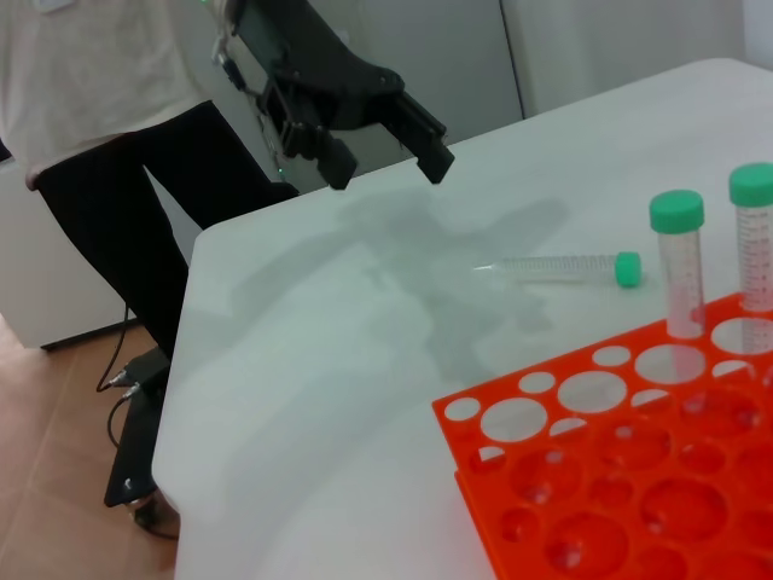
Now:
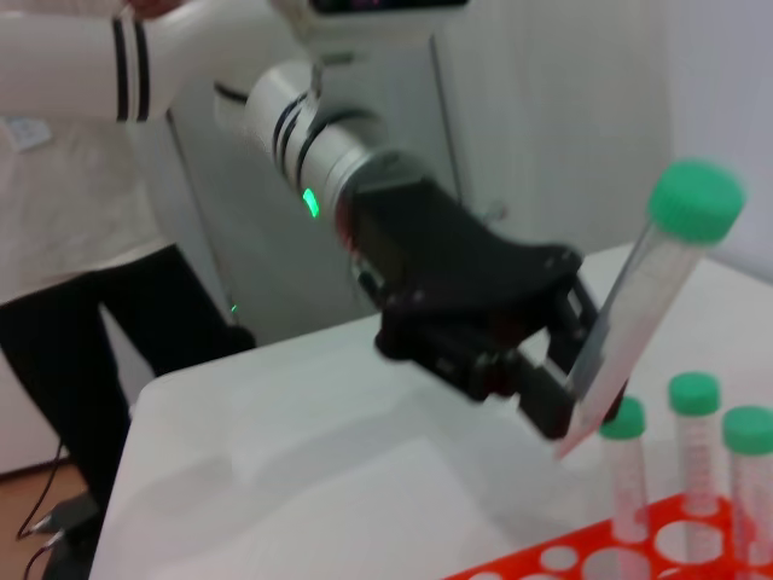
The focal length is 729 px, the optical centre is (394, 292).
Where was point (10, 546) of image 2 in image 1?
[92, 399]
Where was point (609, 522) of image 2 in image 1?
[664, 322]
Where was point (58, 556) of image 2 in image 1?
[137, 406]
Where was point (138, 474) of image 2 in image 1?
[199, 316]
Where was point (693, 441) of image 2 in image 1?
[755, 234]
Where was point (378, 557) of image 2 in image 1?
[434, 375]
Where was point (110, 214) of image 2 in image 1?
[140, 70]
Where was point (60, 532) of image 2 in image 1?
[136, 385]
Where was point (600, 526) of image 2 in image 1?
[655, 325]
